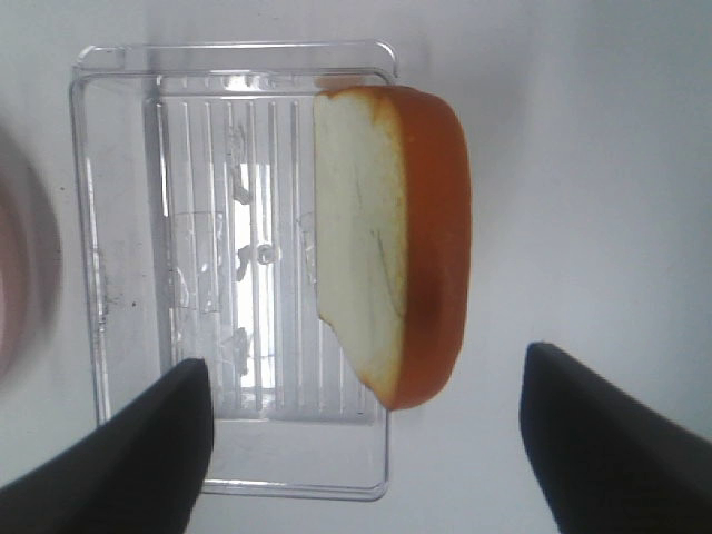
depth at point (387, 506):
30.9 centimetres
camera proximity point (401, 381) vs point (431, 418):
point (401, 381)
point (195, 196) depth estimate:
28.2 centimetres
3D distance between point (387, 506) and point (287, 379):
9.1 centimetres
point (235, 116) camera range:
27.3 centimetres
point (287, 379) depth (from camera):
29.7 centimetres
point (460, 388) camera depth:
29.2 centimetres
